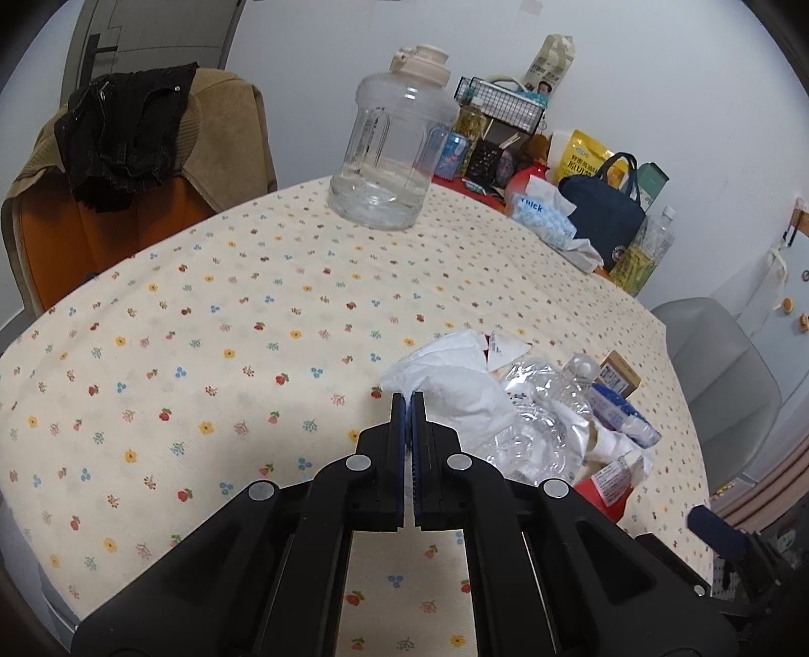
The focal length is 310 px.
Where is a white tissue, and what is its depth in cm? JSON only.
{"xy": [464, 400], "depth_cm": 13.0}
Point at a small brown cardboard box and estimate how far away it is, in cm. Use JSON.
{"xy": [616, 375], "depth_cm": 25.2}
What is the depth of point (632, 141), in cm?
67.3
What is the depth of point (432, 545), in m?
0.124
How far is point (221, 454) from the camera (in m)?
0.124
